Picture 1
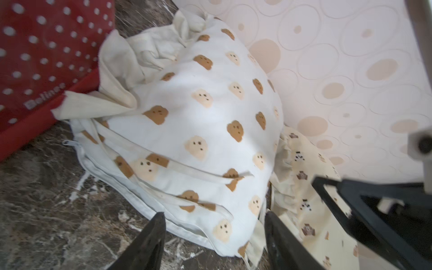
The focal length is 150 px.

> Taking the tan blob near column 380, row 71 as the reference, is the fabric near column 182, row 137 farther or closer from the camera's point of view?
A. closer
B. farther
A
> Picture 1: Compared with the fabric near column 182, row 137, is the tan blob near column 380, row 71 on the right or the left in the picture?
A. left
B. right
B
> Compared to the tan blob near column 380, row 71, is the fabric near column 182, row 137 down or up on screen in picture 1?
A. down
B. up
A
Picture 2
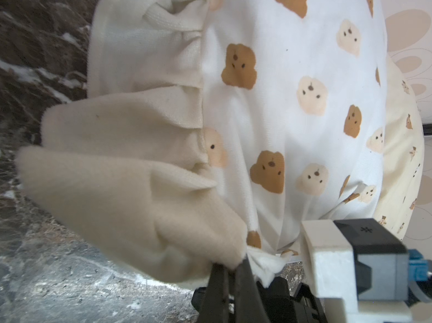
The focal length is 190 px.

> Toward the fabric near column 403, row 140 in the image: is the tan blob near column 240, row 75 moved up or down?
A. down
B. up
A
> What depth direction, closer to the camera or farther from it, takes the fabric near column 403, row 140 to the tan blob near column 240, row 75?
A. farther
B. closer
B
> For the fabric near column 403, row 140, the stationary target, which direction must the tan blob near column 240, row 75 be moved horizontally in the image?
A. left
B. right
B
